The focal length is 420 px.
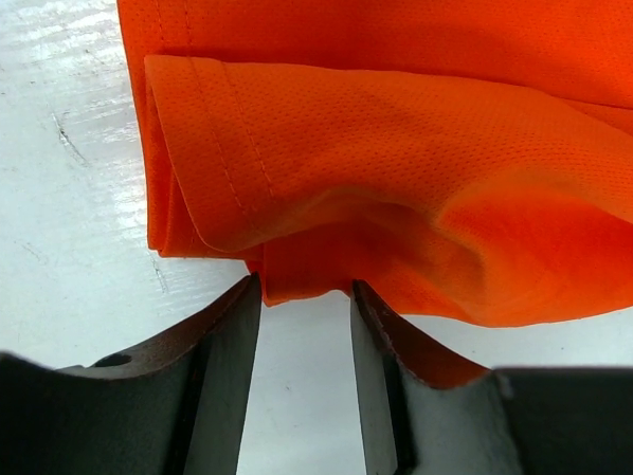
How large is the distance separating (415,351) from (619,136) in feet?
0.309

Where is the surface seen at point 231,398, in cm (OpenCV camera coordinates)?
(-2.2, 4.1, 10.5)

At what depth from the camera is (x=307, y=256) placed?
15.1 centimetres

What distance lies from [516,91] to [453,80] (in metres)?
0.024

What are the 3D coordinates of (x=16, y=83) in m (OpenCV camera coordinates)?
(-0.087, -0.045, 0.120)

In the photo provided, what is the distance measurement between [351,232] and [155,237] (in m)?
0.067

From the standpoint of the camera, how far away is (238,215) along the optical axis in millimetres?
94

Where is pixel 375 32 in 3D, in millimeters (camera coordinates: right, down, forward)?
(18, -62, 125)

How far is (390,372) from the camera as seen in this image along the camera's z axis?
70mm

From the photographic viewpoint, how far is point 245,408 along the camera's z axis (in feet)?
0.415

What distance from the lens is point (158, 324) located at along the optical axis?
17.1 cm

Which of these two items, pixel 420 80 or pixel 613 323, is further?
pixel 613 323

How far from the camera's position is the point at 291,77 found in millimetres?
100

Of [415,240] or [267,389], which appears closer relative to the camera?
[415,240]

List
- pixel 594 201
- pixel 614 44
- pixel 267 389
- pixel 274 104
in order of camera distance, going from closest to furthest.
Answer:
1. pixel 274 104
2. pixel 594 201
3. pixel 614 44
4. pixel 267 389

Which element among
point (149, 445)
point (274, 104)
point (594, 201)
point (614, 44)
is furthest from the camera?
point (614, 44)

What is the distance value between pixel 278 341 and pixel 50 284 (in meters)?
0.094

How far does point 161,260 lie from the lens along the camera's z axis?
6.18 inches

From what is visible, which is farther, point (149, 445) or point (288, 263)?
point (288, 263)

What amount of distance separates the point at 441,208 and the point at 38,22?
0.392 ft

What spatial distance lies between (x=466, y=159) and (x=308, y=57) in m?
0.058

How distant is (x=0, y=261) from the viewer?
145 mm

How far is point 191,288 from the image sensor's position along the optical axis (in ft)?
0.543
